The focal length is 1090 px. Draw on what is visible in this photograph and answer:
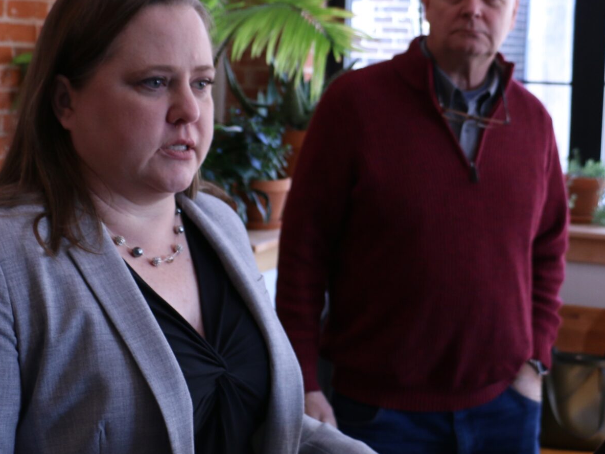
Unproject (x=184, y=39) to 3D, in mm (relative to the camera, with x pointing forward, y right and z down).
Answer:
(1328, -144, -228)

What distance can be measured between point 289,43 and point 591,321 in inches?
61.4

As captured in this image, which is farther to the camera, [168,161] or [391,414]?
[391,414]

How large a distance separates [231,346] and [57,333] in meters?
0.28

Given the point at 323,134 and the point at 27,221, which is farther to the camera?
the point at 323,134

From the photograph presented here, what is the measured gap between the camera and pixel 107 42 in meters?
1.31

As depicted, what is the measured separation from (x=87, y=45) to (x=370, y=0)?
3501 mm

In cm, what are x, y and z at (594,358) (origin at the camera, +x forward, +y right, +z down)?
(397, 107, 48)

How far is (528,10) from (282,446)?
132 inches

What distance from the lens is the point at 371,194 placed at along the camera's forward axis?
7.65 feet

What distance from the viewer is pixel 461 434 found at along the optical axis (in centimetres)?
234

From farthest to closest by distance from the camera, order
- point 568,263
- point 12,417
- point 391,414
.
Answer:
point 568,263, point 391,414, point 12,417

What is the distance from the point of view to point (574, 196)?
13.9 ft

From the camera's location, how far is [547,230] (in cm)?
264

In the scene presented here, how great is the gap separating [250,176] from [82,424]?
2.78m

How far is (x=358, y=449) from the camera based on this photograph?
5.02 ft

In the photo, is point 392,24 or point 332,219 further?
point 392,24

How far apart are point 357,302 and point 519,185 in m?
0.45

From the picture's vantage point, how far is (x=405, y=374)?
231cm

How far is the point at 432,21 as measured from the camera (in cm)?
245

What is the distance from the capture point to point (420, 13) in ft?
15.1

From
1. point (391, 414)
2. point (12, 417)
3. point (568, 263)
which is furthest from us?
point (568, 263)

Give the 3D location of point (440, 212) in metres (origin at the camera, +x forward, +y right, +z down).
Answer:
(2.32, 0.29, -0.03)
